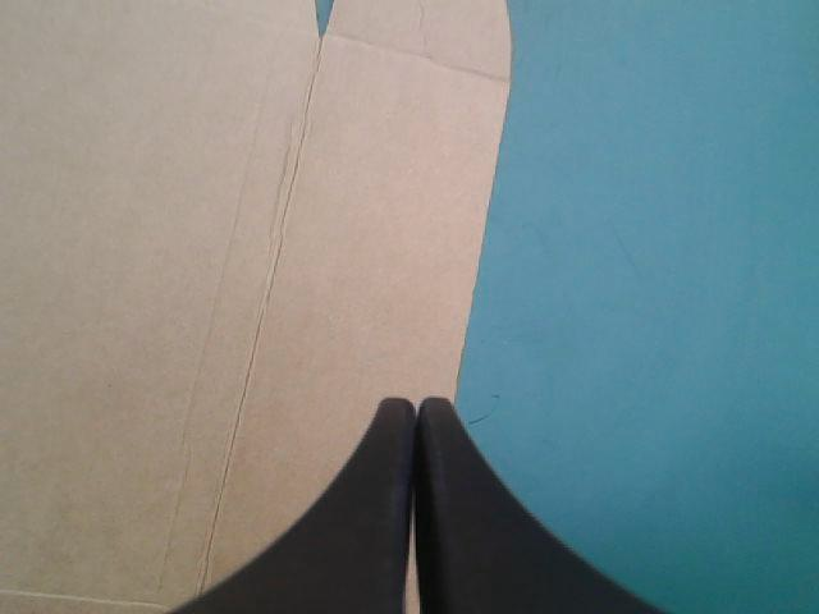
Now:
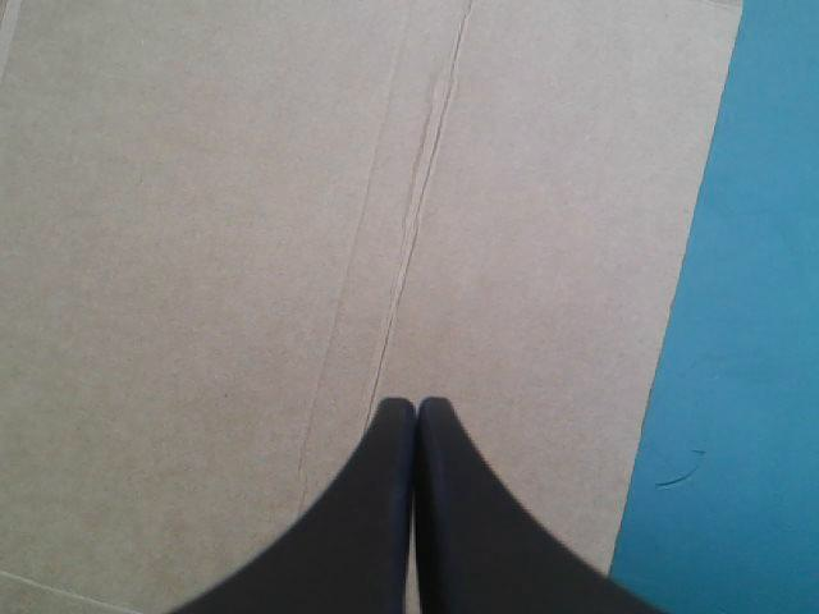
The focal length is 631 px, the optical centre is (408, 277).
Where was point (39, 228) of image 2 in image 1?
out of view
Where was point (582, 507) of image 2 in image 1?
hidden
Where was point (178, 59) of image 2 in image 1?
[58, 89]
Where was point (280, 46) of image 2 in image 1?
[157, 85]
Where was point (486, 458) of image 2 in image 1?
[343, 418]
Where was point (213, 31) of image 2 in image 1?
[92, 67]
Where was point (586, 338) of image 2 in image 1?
[415, 319]
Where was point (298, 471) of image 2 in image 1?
[182, 445]
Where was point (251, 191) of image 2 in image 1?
[132, 205]
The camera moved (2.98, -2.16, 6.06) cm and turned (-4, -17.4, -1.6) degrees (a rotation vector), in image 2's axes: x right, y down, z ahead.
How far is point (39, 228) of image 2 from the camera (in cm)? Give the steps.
In image 1: out of view, so can't triangulate
Depth by eye ≈ 26.1 cm
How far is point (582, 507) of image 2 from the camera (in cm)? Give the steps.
In image 1: hidden, so can't triangulate
Depth by eye ≈ 23.1 cm
